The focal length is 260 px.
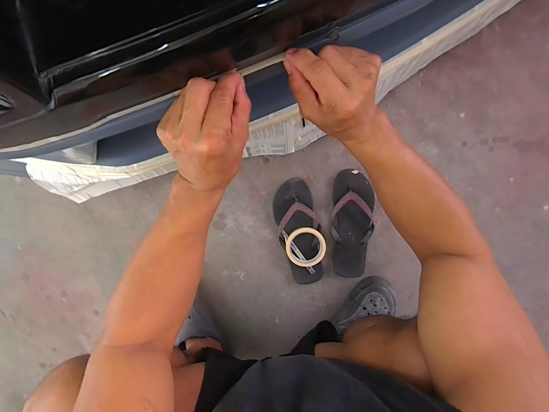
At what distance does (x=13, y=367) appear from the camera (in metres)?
0.762

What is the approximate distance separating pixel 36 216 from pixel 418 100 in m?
1.076

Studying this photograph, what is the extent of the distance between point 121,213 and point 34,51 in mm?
591

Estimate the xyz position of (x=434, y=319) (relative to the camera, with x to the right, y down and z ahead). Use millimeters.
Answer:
(173, 123, 277)

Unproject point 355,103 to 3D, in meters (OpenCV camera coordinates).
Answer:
(0.080, -0.101, 0.252)

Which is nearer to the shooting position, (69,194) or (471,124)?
(69,194)

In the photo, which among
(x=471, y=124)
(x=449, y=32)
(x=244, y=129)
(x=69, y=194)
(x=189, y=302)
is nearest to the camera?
(x=244, y=129)

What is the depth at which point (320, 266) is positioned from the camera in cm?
66.8

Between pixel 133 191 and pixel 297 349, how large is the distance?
58.3 centimetres

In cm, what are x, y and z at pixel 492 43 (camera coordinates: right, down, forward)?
(52.2, -39.0, 61.3)

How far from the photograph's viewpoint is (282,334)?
70.4 centimetres

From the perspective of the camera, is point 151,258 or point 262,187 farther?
point 262,187

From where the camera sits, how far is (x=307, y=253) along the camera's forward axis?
665 mm

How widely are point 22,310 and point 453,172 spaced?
125.6 cm

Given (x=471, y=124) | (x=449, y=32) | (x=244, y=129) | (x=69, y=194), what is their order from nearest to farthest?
(x=244, y=129) < (x=449, y=32) < (x=69, y=194) < (x=471, y=124)

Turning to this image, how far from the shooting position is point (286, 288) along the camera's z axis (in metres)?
0.694

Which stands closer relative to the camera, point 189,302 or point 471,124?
point 189,302

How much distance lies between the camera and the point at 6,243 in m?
0.722

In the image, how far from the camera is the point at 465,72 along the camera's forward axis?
2.045ft

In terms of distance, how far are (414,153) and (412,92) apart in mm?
421

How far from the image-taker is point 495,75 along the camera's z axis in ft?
2.044

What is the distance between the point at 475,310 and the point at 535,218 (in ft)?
2.027

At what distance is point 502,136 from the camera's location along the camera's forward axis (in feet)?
2.089
